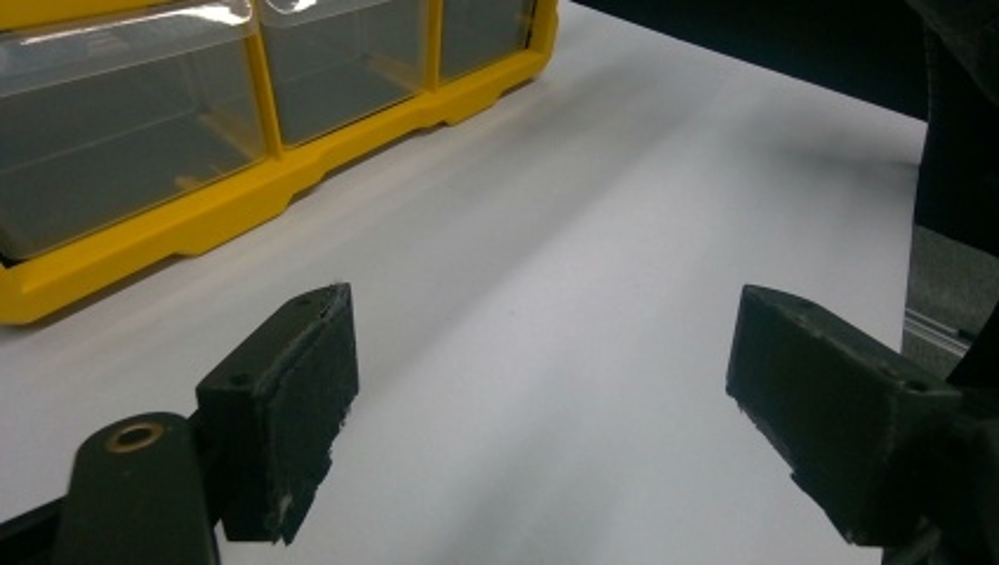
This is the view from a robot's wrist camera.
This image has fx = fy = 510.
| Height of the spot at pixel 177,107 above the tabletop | 65 mm |
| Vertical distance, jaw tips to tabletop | 106 mm |
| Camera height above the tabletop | 191 mm |
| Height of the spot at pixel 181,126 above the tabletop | 56 mm |
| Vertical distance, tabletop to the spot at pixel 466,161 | 0 mm |
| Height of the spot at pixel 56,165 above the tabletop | 57 mm |
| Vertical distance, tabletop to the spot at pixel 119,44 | 100 mm |
